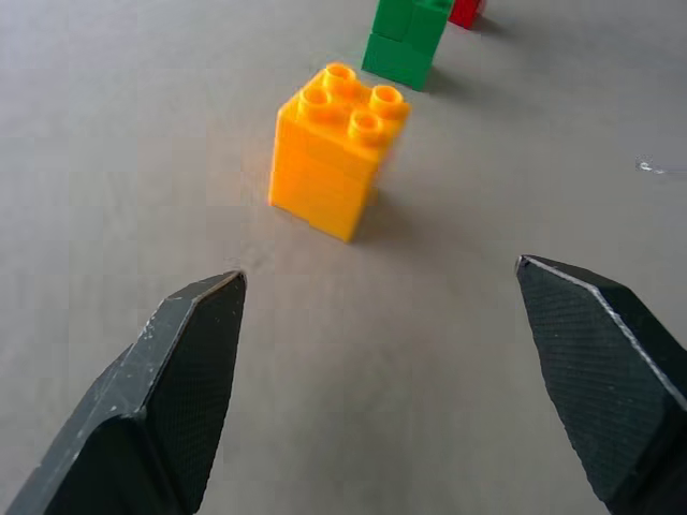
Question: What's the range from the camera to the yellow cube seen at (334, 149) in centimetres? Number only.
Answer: 12.0

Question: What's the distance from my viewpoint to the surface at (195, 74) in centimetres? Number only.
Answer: 17.4

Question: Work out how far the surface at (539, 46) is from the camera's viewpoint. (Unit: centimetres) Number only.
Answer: 25.4

